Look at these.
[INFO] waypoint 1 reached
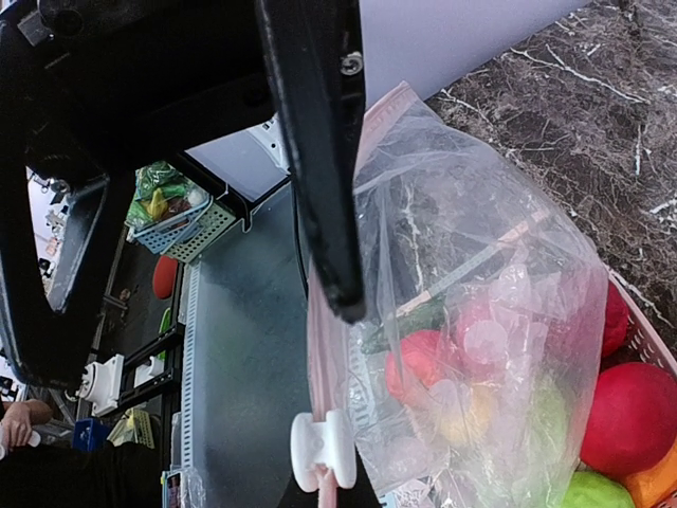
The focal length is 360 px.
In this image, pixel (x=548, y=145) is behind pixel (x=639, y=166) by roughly 98 mm.
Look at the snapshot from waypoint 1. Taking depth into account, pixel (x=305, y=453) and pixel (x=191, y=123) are 95 mm apart.
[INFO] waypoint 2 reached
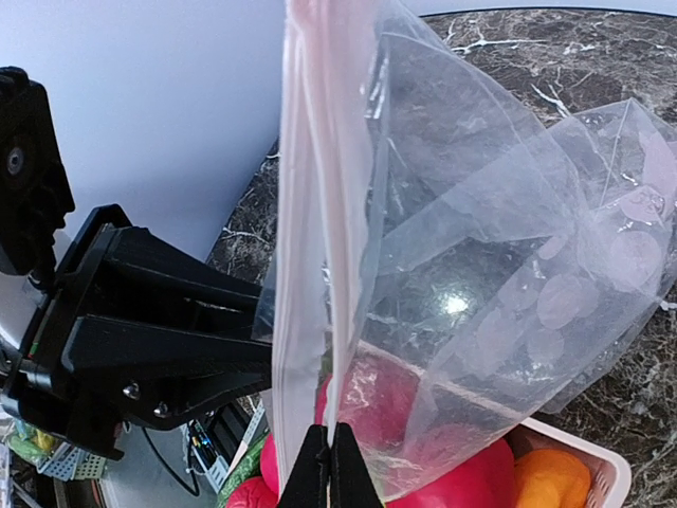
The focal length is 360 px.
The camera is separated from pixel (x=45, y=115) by 76 mm.
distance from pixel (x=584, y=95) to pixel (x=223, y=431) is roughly 623 mm
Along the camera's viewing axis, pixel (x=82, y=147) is 501 mm out.
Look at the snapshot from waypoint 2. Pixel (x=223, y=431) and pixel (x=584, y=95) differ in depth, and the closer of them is pixel (x=584, y=95).
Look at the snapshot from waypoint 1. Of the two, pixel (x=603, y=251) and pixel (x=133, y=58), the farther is pixel (x=603, y=251).
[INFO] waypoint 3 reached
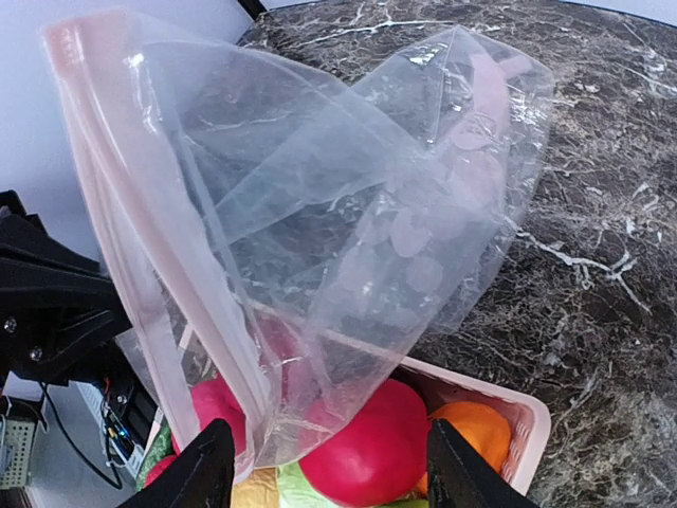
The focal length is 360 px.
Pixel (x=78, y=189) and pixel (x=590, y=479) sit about 792 mm from each other.
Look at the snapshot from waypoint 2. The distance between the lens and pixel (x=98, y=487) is 660 mm.
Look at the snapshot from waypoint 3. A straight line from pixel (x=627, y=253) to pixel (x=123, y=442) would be 634 mm long.
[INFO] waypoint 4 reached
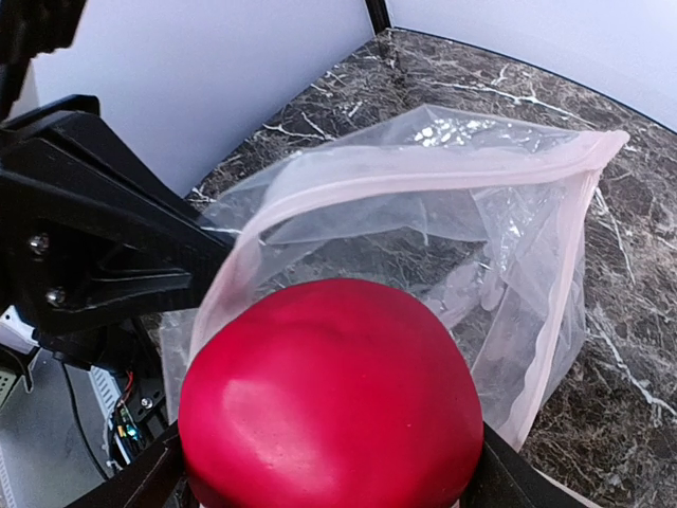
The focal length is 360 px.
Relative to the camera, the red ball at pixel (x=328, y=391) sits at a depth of 63 mm.
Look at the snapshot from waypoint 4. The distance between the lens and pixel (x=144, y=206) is 88 mm.
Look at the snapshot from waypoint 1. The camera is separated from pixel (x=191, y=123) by 98 mm.
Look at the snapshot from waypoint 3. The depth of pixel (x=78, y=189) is 538 mm.
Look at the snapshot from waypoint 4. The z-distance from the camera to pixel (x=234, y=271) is 93 mm.
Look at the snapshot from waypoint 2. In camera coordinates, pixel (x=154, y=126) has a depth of 570 mm.
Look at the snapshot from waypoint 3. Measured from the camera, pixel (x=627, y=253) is 235 mm away.
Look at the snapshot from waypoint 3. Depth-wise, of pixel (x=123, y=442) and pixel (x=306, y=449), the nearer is pixel (x=306, y=449).
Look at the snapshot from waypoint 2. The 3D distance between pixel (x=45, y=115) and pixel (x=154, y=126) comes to 577 mm.
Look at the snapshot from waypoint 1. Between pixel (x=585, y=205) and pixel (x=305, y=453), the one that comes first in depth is pixel (x=305, y=453).
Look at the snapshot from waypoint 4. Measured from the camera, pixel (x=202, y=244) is 93 mm away.
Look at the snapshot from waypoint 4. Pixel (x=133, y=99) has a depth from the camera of 448 mm.
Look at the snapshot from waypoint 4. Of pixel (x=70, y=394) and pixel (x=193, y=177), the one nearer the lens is pixel (x=70, y=394).
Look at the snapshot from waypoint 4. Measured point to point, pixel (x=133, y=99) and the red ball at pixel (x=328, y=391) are 544 mm apart.
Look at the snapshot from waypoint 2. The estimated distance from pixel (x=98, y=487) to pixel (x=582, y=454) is 1011 mm.
